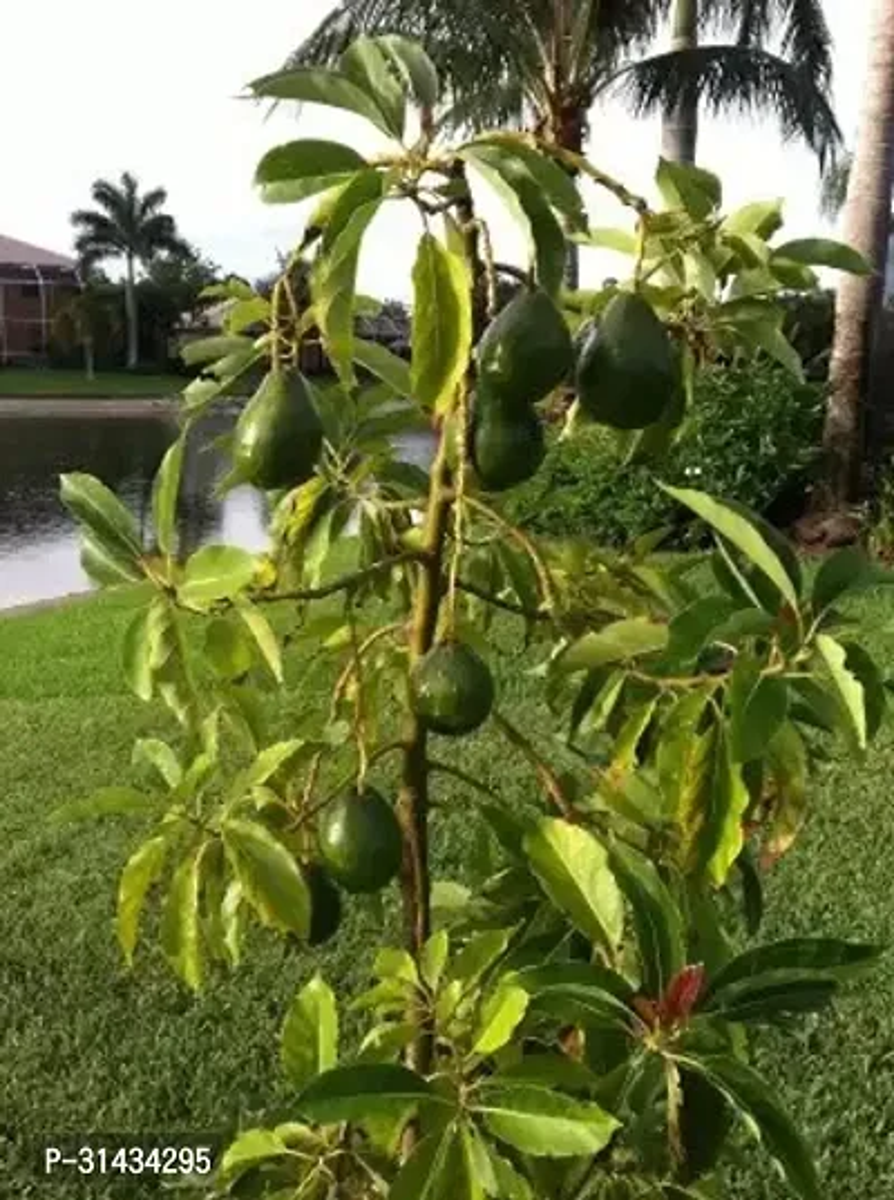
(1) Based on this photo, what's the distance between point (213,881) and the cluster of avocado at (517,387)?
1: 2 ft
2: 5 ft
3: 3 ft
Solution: 1: 2 ft
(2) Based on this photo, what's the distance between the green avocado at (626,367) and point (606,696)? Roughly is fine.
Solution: 1 ft
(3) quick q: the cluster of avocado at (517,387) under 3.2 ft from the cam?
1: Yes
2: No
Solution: 2: No
